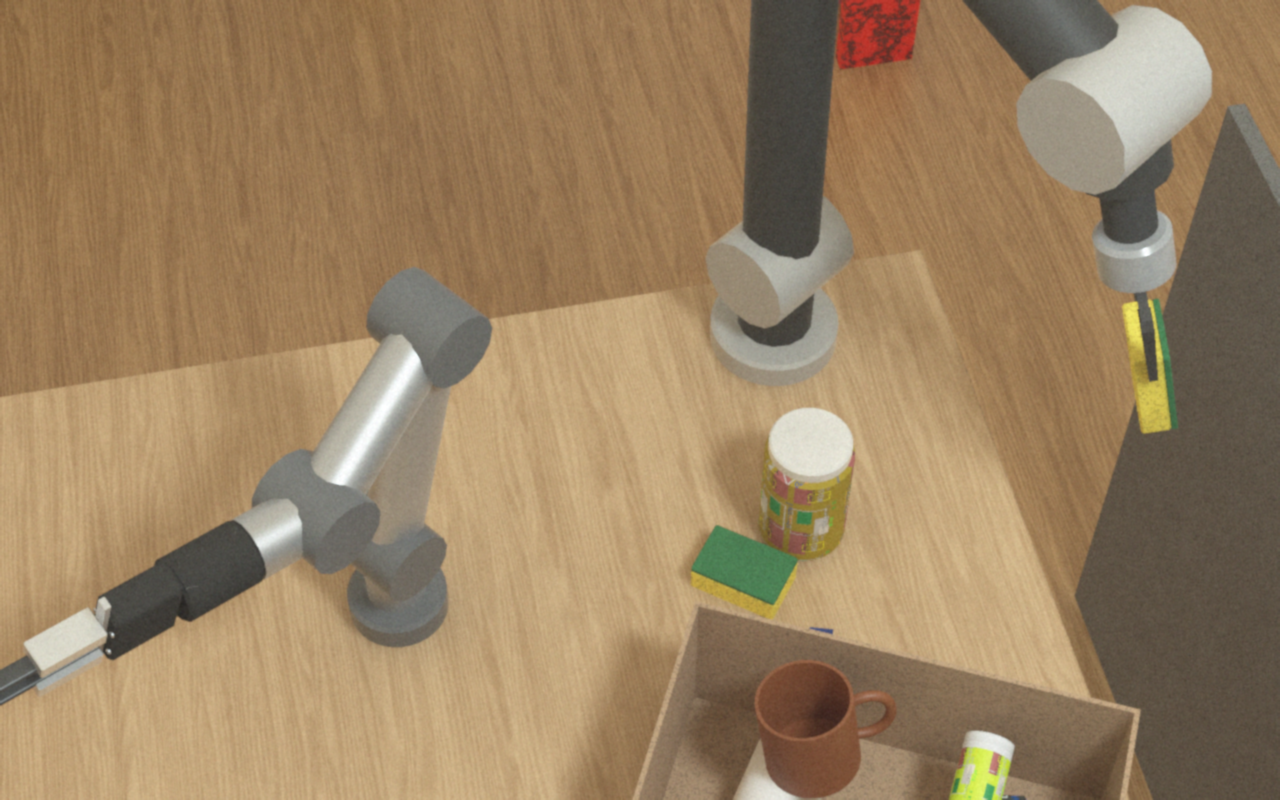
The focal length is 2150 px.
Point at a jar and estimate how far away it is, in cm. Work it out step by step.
Pixel: (806, 483)
Opposite edges: (762, 480), (850, 488)
Size in pixels = sqrt((850 - 762)^2 + (488 - 480)^2) = 88 px
Real size: about 8.5 cm
Depth = focal length * real size / size in pixels = 2150 * 8.5 / 88 = 207.7 cm
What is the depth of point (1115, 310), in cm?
346.3
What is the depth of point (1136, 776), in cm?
296.6
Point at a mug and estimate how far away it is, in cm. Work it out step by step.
Pixel: (809, 713)
Opposite edges: (755, 702), (860, 754)
Size in pixels = sqrt((860 - 755)^2 + (754 - 702)^2) = 117 px
Real size: about 10.2 cm
Depth = focal length * real size / size in pixels = 2150 * 10.2 / 117 = 187.4 cm
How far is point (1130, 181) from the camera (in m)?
1.69
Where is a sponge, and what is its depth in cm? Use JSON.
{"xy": [1148, 392], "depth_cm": 185.6}
